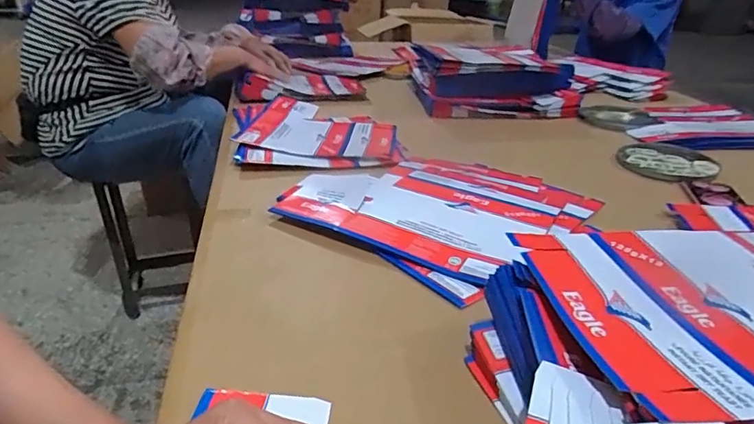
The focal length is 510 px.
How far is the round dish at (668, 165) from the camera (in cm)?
94.1
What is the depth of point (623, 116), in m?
1.185
